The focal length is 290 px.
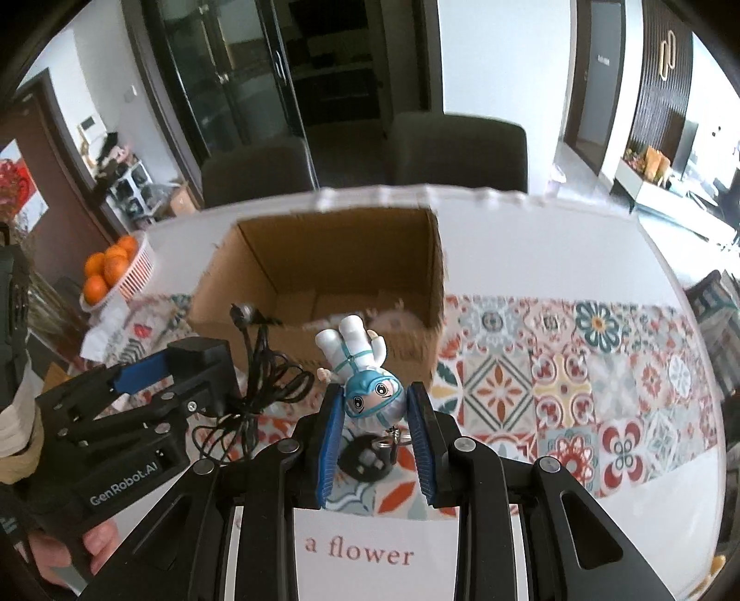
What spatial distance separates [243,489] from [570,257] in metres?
0.543

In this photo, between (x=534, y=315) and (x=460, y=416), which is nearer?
(x=460, y=416)

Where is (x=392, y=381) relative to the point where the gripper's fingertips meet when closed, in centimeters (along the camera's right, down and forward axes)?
(0.6, -1.1, -1.7)

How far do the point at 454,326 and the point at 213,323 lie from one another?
0.285m

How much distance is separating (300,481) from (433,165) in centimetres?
75.7

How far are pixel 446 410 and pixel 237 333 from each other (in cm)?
23.4

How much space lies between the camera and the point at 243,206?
24.34 inches

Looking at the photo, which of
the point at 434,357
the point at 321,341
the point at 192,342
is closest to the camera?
the point at 321,341

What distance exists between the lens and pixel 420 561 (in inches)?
8.36

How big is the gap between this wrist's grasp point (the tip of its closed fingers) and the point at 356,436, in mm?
185

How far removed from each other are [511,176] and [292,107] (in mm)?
1174

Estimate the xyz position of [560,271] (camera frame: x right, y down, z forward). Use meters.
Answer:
(0.310, -0.078, 0.396)

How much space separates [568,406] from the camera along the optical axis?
0.280 metres

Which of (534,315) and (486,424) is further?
(534,315)

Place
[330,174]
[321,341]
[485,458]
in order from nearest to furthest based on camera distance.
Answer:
[485,458], [321,341], [330,174]

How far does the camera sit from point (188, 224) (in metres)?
0.622

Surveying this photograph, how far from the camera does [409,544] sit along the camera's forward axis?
225mm

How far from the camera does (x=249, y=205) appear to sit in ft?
2.009

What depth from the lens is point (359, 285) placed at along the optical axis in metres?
0.383

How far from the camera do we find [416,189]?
1.810ft

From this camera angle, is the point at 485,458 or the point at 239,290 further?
the point at 239,290

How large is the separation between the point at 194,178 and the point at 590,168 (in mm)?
3500

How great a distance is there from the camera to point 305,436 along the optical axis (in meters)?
0.086

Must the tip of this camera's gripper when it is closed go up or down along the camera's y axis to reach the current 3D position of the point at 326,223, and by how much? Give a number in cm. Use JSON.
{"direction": "up", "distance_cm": 14.1}

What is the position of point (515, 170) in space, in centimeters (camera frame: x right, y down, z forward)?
(36.9, -38.5, 60.3)

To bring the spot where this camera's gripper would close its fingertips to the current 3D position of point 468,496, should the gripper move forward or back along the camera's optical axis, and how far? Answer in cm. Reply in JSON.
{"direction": "back", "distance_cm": 7.2}

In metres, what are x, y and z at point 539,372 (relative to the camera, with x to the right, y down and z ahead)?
(0.209, 0.069, 0.312)
